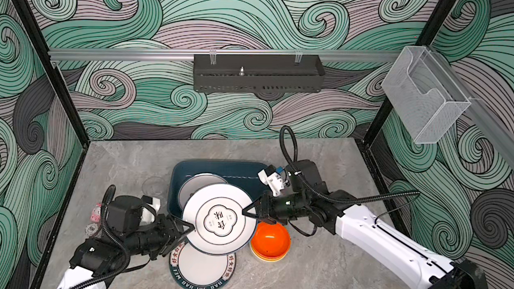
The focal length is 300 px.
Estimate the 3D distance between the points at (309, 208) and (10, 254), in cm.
81.0
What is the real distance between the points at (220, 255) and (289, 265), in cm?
29.0
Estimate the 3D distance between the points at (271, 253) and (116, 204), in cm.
48.9
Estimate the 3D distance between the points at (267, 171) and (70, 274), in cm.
50.2
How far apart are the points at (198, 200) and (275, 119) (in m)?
0.579
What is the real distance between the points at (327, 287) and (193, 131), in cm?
76.0
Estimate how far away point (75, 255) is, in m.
0.529
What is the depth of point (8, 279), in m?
0.816
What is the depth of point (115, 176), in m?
1.129
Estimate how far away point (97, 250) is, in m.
0.537
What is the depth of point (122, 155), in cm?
120.1
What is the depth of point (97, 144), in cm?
124.3
